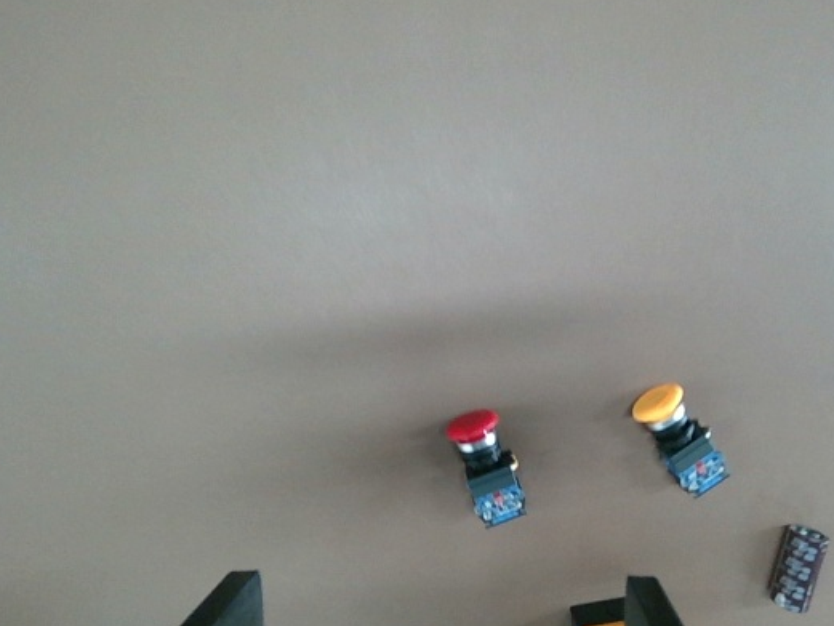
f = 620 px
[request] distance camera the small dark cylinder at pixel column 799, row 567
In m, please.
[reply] 0.475 meters
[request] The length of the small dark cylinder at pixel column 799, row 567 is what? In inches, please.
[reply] 2.6 inches
